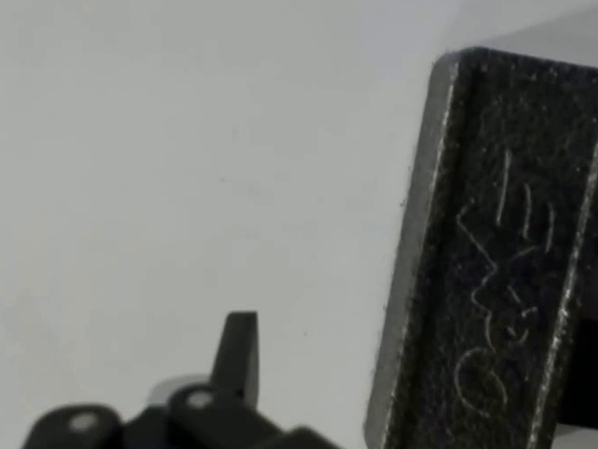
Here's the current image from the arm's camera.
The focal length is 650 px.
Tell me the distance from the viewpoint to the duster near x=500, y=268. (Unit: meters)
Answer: 0.18 meters.
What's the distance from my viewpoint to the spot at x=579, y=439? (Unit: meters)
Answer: 0.21 meters.
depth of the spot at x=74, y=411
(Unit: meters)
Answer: 0.11 meters.
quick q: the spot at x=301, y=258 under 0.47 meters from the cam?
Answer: Yes.
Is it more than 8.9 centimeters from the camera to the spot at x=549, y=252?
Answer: Yes.
